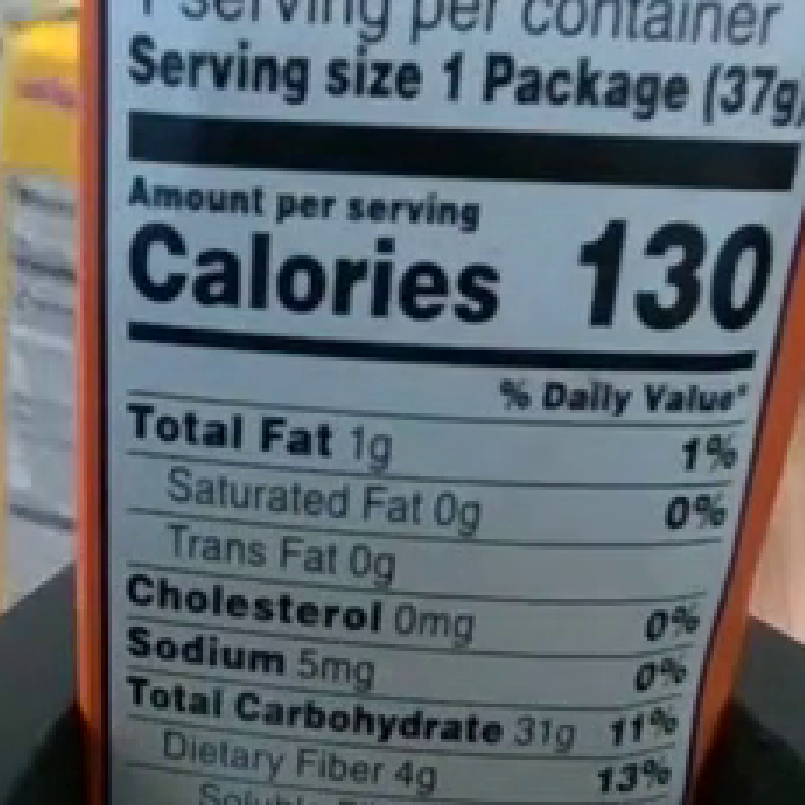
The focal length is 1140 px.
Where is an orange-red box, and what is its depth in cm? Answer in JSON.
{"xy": [449, 341], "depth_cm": 5.8}
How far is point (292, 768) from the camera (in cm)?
6.8
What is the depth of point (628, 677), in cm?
6.5
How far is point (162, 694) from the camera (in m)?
0.067
